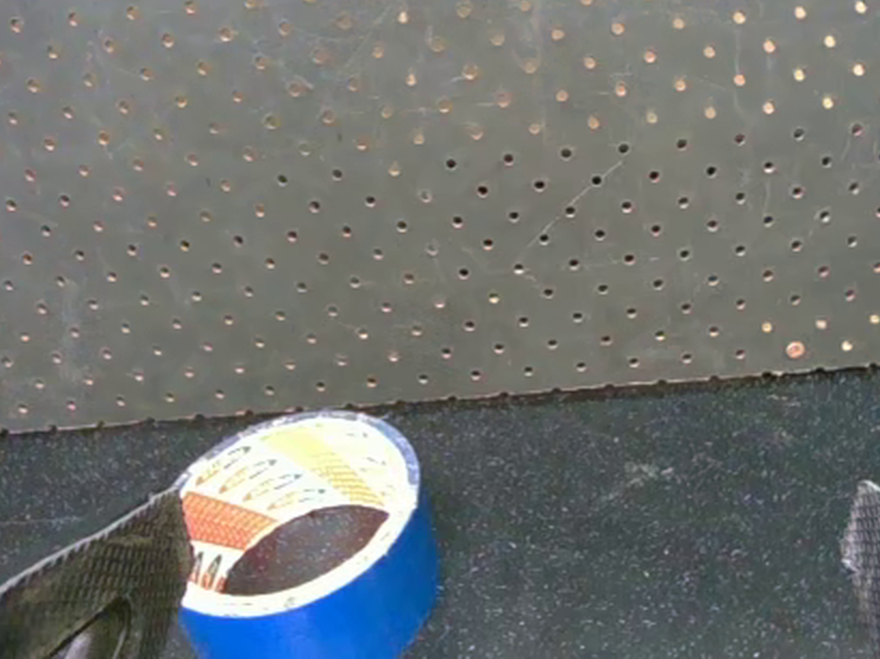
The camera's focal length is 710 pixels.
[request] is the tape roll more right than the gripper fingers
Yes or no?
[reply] No.
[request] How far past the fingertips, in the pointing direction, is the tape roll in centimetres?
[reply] 13.9
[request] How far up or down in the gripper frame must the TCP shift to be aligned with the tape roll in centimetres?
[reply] 14.6 down
